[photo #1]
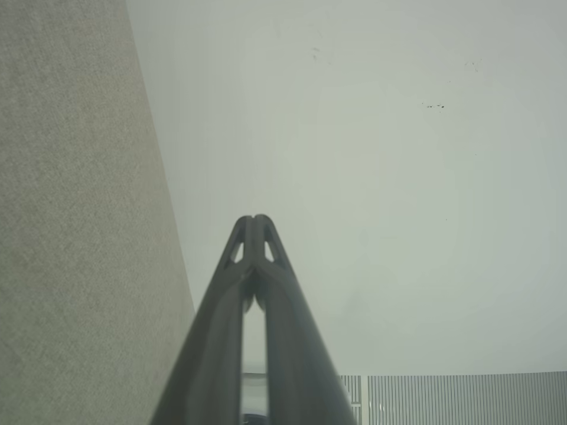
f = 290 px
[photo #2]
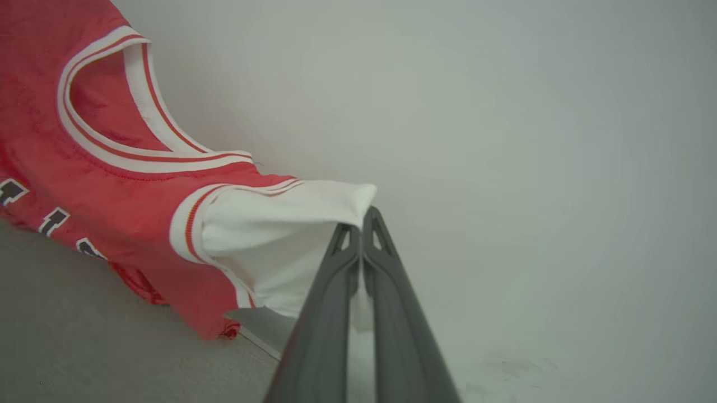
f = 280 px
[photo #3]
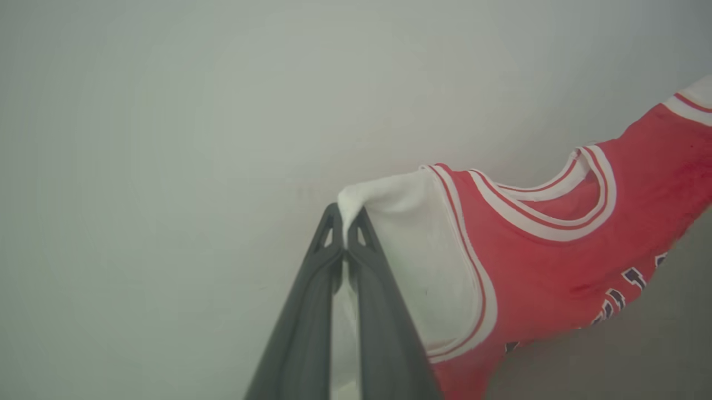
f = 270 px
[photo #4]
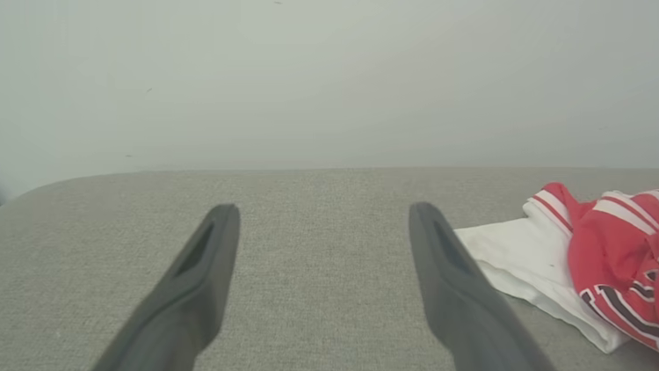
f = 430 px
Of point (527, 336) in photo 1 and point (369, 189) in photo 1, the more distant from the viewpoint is point (527, 336) in photo 1.
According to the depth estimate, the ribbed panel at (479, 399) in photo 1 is 43.4 inches from the camera.
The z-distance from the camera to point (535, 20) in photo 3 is 12.0 inches.
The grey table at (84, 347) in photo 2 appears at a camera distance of 9.9 inches.
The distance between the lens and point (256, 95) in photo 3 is 10.8 inches.
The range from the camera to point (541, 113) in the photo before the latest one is 14.2 inches.
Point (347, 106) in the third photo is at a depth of 11.8 inches.
